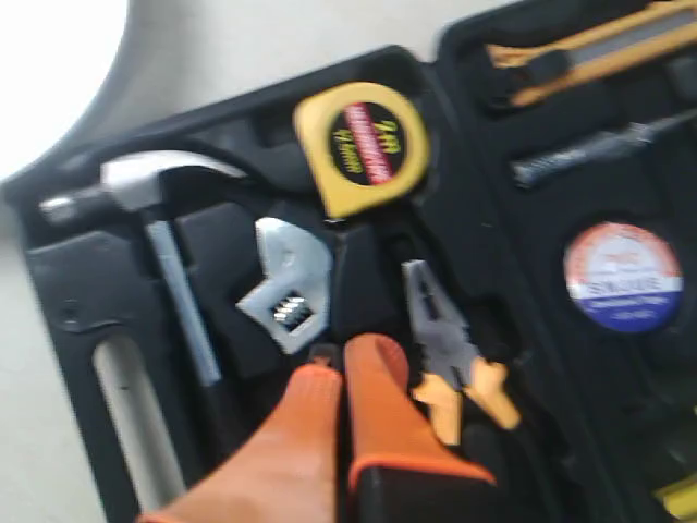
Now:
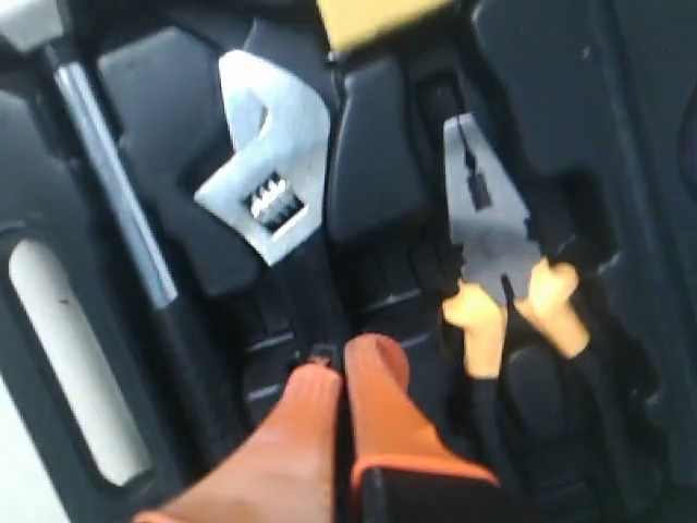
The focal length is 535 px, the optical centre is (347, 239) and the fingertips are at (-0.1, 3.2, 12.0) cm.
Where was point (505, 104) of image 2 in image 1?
[443, 254]
